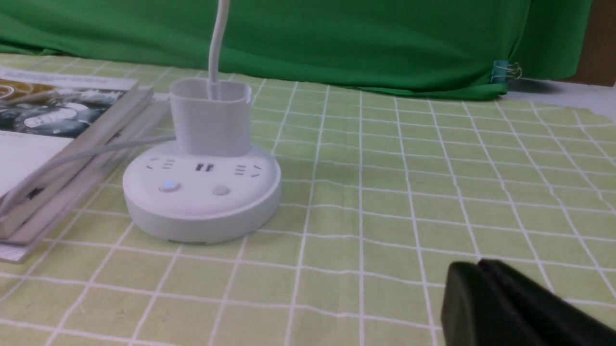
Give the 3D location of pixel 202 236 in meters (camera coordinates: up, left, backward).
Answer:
(-0.043, 0.088, -0.336)

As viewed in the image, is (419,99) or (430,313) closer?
(430,313)

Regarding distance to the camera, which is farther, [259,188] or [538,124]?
[538,124]

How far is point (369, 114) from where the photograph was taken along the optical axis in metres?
0.552

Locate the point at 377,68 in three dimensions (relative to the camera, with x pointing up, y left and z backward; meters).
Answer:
(0.159, -0.084, -0.617)

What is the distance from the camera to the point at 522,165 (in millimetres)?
467

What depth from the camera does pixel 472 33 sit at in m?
0.579

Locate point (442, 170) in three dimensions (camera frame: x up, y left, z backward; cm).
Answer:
(1.0, -12.9, -44.9)

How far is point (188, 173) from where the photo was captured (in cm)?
36.8

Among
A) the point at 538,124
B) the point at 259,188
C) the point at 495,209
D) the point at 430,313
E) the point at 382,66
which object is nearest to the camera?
the point at 430,313

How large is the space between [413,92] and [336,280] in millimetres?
379

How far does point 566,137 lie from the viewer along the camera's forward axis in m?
0.528

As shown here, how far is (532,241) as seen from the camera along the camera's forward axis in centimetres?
36.4

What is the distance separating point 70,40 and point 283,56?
32.6 cm

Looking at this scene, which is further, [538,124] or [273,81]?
[273,81]

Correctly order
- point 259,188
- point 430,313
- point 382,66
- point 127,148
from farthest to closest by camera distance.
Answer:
point 382,66, point 127,148, point 259,188, point 430,313

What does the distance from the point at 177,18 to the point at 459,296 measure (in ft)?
2.101

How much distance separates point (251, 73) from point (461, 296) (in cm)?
58.4

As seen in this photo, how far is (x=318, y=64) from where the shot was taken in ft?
2.048

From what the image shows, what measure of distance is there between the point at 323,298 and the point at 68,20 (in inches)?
23.25

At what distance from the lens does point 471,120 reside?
1.815ft

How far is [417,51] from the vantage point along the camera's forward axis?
1.956 feet
